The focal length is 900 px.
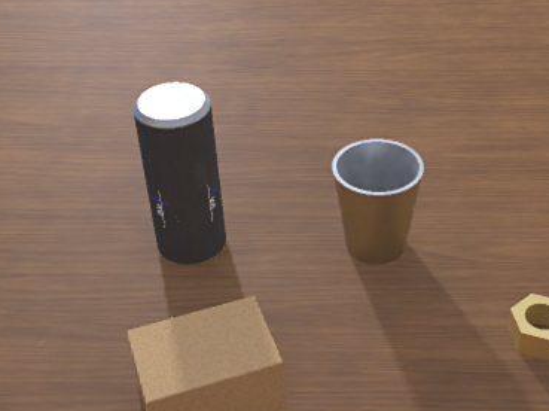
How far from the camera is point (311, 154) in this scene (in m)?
0.792

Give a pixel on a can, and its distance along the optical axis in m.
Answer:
[182,171], 0.629 m

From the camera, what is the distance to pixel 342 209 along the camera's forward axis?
658mm

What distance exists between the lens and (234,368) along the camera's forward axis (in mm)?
547

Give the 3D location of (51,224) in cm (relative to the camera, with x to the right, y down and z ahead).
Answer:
(-17.8, 1.5, 73.7)

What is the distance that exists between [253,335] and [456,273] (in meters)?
0.183

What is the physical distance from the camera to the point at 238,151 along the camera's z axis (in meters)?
0.800

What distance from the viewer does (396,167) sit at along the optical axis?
678 millimetres

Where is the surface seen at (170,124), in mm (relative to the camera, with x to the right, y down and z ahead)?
(-69, -54, 605)

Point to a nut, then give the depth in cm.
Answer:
(545, 316), 61.9 cm

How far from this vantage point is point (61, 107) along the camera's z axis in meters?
0.867

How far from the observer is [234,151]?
0.801m

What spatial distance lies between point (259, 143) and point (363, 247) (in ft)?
0.594

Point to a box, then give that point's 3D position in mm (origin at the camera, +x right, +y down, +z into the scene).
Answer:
[207,373], at (-40, 100, 545)

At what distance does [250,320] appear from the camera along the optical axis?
0.575 metres
